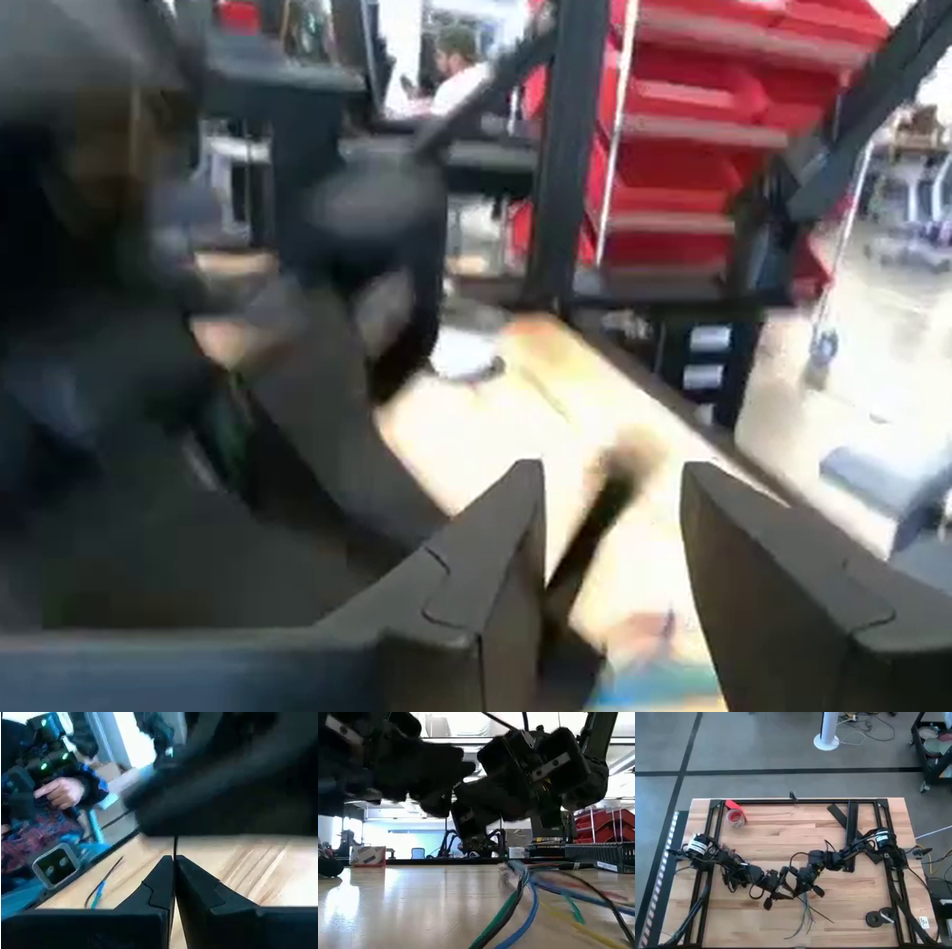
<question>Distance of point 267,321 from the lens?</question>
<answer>15.4cm</answer>
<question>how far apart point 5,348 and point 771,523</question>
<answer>12.3cm</answer>
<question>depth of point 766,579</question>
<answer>7.0cm</answer>
